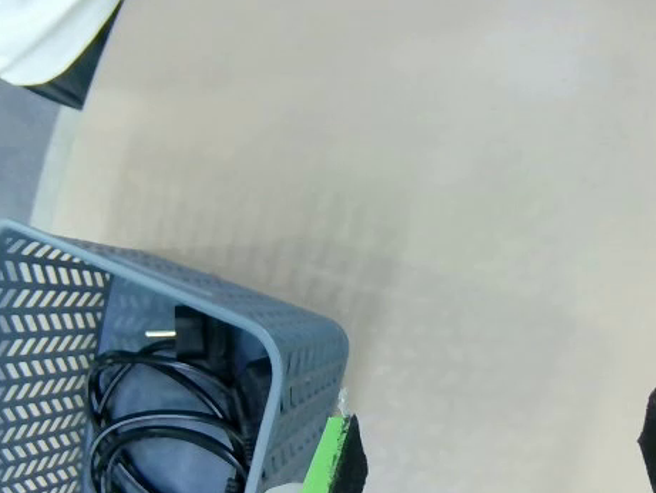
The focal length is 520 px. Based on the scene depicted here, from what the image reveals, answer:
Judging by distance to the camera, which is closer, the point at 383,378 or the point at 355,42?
the point at 383,378

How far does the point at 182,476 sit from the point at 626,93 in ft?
1.361

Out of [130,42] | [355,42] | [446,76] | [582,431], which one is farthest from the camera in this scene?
[130,42]

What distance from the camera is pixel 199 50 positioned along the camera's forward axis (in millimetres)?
383

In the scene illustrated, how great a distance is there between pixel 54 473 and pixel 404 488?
286 mm

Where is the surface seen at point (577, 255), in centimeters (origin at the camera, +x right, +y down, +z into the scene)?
(15.0, 0.5, 28.6)

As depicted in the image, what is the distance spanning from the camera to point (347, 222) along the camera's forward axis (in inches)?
13.15

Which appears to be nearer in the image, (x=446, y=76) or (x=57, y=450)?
(x=446, y=76)

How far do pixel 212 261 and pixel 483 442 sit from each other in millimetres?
222

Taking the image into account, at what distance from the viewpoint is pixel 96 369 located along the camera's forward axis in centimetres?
36.2

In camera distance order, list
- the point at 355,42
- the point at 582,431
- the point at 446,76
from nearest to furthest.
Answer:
the point at 582,431, the point at 446,76, the point at 355,42

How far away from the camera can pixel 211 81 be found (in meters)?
0.377

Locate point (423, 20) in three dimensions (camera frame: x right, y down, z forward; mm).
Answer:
(63, -155, 327)

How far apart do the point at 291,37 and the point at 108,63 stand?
17.9cm

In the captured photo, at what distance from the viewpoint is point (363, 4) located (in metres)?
0.342

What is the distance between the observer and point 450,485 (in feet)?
0.985

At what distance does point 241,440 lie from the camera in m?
0.319

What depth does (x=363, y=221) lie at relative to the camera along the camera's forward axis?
0.331m

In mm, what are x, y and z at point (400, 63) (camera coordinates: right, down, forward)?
(47, -123, 330)

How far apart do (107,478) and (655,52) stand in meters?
0.503

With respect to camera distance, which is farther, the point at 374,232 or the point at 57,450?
the point at 57,450

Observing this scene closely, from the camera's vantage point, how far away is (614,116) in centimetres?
28.3

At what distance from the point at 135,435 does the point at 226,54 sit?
29.6 cm
